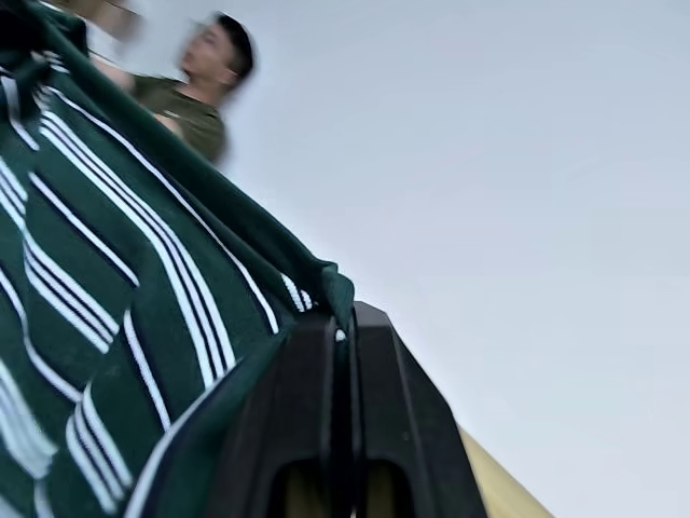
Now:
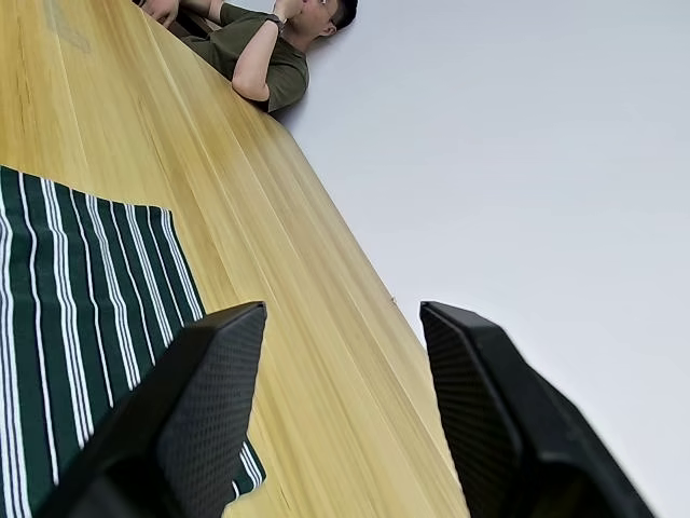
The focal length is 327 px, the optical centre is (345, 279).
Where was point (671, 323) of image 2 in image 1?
[627, 319]
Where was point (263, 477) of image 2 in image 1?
out of view
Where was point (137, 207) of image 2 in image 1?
out of view
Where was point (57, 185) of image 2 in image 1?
out of view
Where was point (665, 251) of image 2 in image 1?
[598, 246]
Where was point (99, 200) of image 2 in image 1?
out of view
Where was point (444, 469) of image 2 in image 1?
out of view
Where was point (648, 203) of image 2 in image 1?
[565, 201]
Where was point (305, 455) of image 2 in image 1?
out of view
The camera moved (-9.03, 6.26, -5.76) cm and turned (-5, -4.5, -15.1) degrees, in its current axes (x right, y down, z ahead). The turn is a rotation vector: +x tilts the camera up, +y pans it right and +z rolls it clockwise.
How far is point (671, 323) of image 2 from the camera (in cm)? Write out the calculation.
In image 1: (627, 319)
Lens distortion: small
Corrected for the turn = (627, 319) rotated by (5, 4.5, 15.1) degrees = (651, 372)
Parallax in y = 372 - 323 = 49 px
Pixels from centre = 372 - 279 = 93 px
Depth = (focal length * move down - pixels from centre * move ahead) / parallax = (327 * 6.26 - 93 * (-5.76)) / 49 = (2047.02 - (-535.68)) / 49 = 2582.7 / 49 = 52.7 cm
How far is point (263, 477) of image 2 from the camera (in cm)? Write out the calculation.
In image 1: out of view, so can't triangulate
Depth: about 27.4 cm
